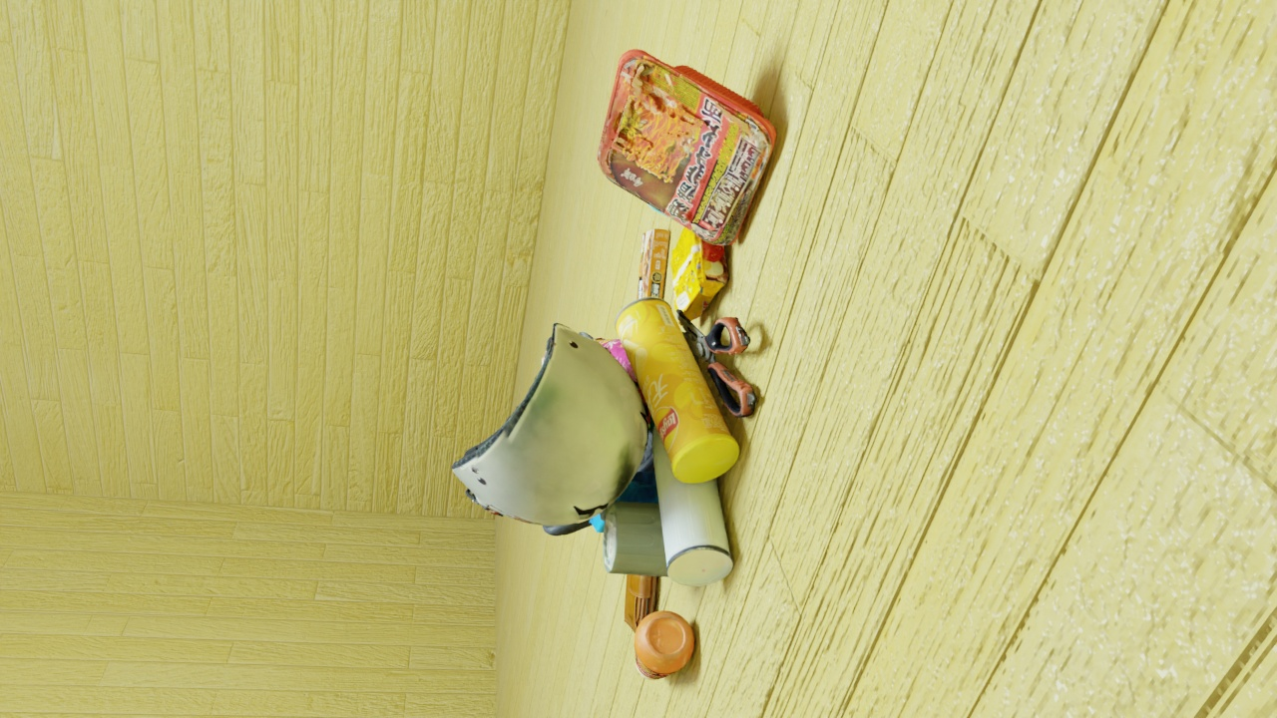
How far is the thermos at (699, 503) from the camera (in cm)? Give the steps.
Edges: (656, 430), (674, 582)
True size across the line of sight ≈ 16.6 cm
Apparent size = √((674 − 656)² + (582 − 430)²) = 153 px
Focal length ≈ 920 px
Distance = focal length × true size ÷ apparent size = 920 × 16.6 ÷ 153 = 99.8 cm
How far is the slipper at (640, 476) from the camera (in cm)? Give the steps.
Edges: (544, 531), (652, 431)
True size across the line of sight ≈ 20.8 cm
Apparent size = √((652 − 544)² + (531 − 431)²) = 147 px
Distance = focal length × true size ÷ apparent size = 920 × 20.8 ÷ 147 = 130.2 cm
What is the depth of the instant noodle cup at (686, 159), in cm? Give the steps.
Edges: (606, 115), (760, 182)
True size across the line of sight ≈ 17.8 cm
Apparent size = √((760 − 606)² + (182 − 115)²) = 168 px
Distance = focal length × true size ÷ apparent size = 920 × 17.8 ÷ 168 = 97.5 cm
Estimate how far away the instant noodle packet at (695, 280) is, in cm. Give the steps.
Edges: (689, 229), (690, 320)
True size across the line of sight ≈ 10.5 cm
Apparent size = √((690 − 689)² + (320 − 229)²) = 91 px
Distance = focal length × true size ÷ apparent size = 920 × 10.5 ÷ 91 = 106.2 cm
